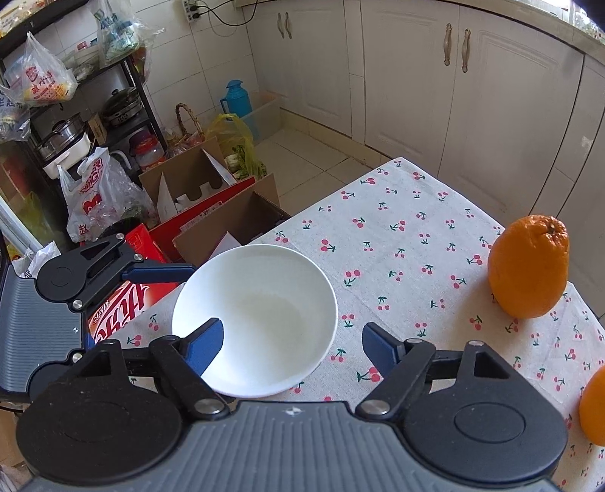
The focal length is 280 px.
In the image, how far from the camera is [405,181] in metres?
0.312

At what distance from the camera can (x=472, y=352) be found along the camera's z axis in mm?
77

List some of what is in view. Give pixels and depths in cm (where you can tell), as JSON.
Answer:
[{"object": "bowl", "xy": [264, 302]}, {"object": "cluttered shelf", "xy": [76, 125], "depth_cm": 82.1}]

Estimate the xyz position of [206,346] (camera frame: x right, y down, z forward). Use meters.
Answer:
(-0.038, 0.038, 0.118)

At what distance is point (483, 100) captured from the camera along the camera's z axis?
0.584 m

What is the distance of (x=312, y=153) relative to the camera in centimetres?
135.7

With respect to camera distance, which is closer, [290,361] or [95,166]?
[290,361]

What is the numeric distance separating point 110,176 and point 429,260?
1.102 meters

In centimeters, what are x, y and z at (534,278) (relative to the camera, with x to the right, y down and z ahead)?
(18.4, 1.4, 15.5)

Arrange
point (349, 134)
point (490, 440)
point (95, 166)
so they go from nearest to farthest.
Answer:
point (490, 440)
point (95, 166)
point (349, 134)

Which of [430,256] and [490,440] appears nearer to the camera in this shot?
[490,440]

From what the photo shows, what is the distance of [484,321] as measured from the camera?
20.2 cm

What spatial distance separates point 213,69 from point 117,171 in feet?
2.865

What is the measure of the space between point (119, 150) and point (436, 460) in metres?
1.409

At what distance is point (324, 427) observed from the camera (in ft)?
0.161

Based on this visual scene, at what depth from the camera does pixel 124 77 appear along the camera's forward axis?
1022 millimetres

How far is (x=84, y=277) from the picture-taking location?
0.524ft

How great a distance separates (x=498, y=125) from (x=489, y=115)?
3.8cm
